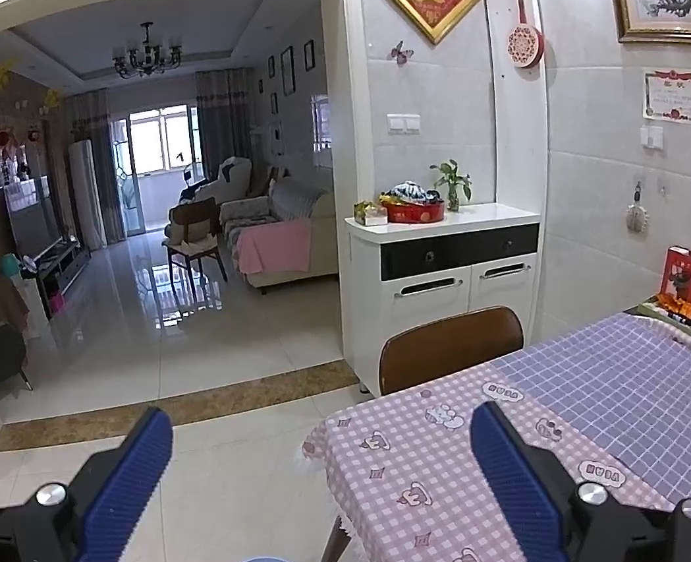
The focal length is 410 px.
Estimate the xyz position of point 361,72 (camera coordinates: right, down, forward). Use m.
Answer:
(0.077, -0.877, 1.554)

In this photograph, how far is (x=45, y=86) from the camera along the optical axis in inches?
136.53

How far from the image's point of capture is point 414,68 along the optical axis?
1.634 m

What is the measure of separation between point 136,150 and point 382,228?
5.086 metres

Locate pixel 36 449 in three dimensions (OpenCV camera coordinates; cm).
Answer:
(-155.6, 84.1, 148.3)

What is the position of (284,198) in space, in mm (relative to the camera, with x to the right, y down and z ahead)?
(-611, -836, 4021)

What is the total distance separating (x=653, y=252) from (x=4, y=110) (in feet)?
15.559

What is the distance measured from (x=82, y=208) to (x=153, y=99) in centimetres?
187.4

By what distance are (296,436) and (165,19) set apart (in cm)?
370.4

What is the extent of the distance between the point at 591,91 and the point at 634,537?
1783 mm

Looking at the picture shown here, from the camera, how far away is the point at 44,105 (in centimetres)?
351.8

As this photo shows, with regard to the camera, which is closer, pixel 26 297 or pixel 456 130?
pixel 456 130

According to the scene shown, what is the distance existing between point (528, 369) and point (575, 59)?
52.99 inches

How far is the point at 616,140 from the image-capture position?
128.2cm

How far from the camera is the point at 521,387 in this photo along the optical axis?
81.2cm

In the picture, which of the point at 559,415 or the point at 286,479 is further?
the point at 286,479

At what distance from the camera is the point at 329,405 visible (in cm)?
189.9

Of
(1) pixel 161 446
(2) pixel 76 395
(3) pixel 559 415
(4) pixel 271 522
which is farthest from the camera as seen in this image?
(2) pixel 76 395

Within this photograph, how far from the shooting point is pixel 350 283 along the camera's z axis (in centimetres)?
190.3

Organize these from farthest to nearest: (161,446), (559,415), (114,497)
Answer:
(559,415), (161,446), (114,497)

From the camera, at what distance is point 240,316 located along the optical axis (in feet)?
9.514

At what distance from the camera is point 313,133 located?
144.31 inches

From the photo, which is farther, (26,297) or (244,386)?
(26,297)
